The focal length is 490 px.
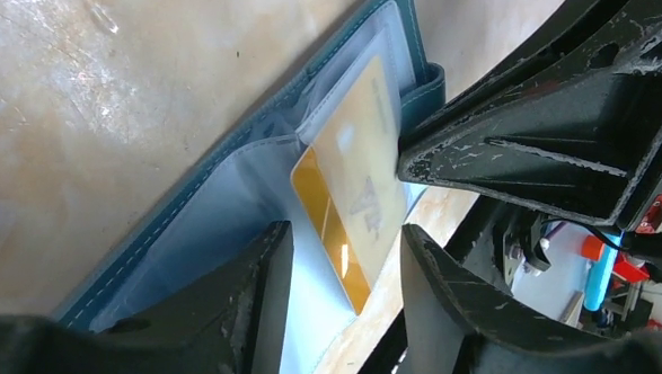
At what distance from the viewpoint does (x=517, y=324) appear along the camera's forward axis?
0.241ft

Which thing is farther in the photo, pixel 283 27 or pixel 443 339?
pixel 283 27

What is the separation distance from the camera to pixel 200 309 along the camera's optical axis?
83 mm

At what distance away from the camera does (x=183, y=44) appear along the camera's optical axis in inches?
4.48

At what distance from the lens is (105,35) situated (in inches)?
3.90

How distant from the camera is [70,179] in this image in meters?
0.102

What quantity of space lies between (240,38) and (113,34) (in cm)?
3.5

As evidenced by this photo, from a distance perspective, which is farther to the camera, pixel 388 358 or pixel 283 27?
pixel 388 358

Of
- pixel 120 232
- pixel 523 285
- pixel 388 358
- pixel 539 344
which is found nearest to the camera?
pixel 539 344

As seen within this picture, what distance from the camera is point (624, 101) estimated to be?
15.6cm

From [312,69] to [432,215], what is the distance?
0.450ft

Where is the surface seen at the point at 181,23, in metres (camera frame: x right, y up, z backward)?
(-0.035, 0.038, -0.112)

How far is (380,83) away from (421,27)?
0.051 m

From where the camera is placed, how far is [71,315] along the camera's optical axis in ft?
0.351

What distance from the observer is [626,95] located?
0.506 ft

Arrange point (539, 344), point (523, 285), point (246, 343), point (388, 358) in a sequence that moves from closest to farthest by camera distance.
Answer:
point (539, 344), point (246, 343), point (388, 358), point (523, 285)

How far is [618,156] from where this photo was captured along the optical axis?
16.3cm

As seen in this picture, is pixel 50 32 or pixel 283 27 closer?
pixel 50 32

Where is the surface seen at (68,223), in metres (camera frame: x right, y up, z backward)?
(-0.056, -0.008, -0.104)

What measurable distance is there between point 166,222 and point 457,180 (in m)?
0.111

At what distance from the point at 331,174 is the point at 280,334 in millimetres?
51

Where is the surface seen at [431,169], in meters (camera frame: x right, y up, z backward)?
(0.038, 0.007, -0.183)

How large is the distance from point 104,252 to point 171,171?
24 millimetres
